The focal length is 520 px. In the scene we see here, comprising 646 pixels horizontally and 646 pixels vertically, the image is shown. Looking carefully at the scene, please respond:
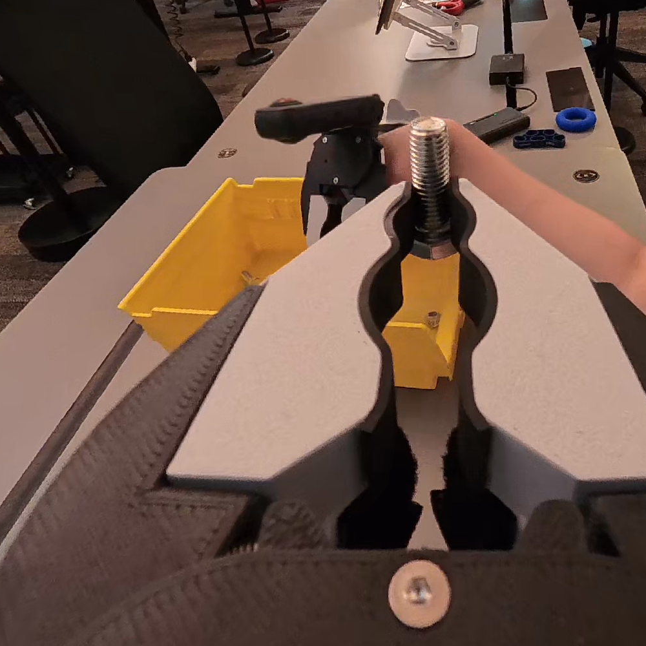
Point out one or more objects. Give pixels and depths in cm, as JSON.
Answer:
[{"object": "bolt", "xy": [429, 175], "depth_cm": 11.9}]

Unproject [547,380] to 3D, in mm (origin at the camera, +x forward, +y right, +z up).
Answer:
(74, 33, -8)

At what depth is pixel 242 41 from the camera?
3686mm

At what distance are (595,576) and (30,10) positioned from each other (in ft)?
3.823

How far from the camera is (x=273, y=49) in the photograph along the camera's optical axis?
3.434m

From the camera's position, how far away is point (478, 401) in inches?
2.90

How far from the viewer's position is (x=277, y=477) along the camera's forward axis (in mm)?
71

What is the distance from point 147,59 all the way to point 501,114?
78.0cm

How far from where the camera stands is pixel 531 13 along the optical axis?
1.189 m

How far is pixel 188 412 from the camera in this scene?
82mm

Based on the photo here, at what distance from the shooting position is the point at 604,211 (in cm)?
58.5

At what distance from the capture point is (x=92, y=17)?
1045 millimetres

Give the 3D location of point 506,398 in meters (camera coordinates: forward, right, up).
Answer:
(0.073, 0.027, -0.011)
